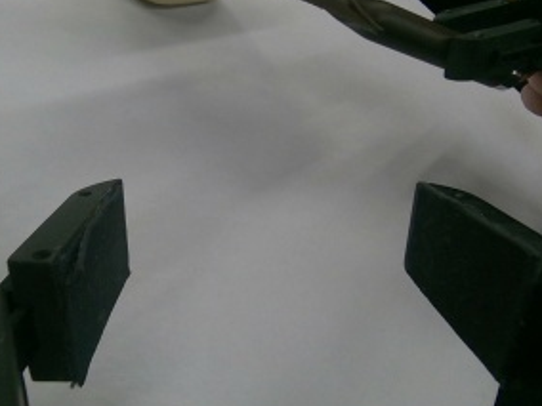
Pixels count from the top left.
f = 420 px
need distance the surface at <296, 42> to the surface at <90, 67>
It's about 179 mm.
Measure the surface at <228, 321> to the surface at <394, 250>, straight line.
Roughly 125 mm.
At what distance from the camera does the surface at <90, 67> appear?
The depth is 205 mm.
depth from camera for the surface at <394, 250>
Approximately 256 mm.
Of the surface at <291, 277> and the surface at <437, 174>, which lies nearer to the camera?
I'd say the surface at <291, 277>.
